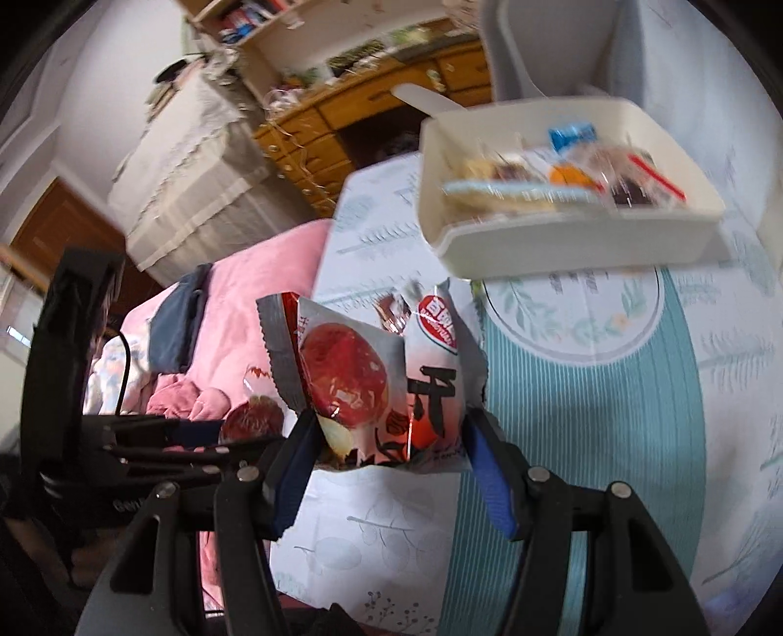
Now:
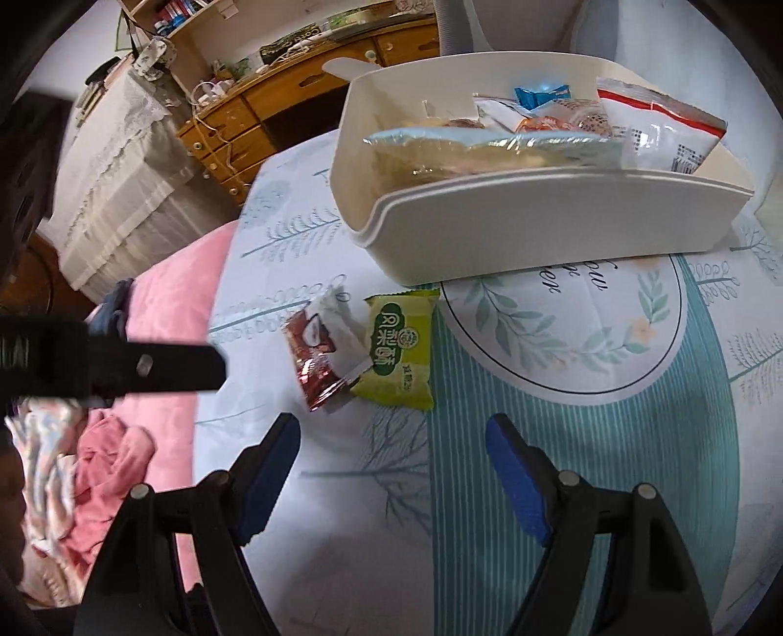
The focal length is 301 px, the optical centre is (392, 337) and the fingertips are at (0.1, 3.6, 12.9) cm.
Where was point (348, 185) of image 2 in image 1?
[426, 212]
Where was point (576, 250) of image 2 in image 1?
[579, 261]
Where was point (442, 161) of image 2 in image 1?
[491, 203]
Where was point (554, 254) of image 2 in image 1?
[562, 263]
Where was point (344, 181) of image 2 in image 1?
[424, 210]
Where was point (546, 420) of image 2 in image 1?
[544, 373]
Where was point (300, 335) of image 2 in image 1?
[388, 309]
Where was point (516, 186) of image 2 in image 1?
[539, 226]
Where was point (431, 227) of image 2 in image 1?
[479, 246]
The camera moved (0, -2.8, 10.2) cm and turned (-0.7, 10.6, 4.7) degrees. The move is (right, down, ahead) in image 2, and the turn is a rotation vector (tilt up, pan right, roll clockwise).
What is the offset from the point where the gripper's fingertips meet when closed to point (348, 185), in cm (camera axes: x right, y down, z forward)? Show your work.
Match in image 1: (426, 212)
Lens distortion: too large to triangulate
Depth ≈ 15.9 cm
Right of the camera ≈ -2.6 cm
Down from the camera ≈ -8.9 cm
Offset = (right, down, depth) - fingertips = (-2.6, -8.9, 15.9) - (0.1, 3.6, 12.9) = (-2.7, -12.5, 3.0) cm
Between the fingers? no
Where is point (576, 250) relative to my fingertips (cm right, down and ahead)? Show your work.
Match in image 1: (579, 261)
Lens distortion: too large to triangulate
Depth ≈ 15.9 cm
Right of the camera ≈ 11.7 cm
Down from the camera ≈ -5.5 cm
Offset = (right, down, depth) - fingertips = (11.7, -5.5, 15.9) - (0.1, 3.6, 12.9) = (11.6, -9.1, 3.0) cm
Between the fingers? no
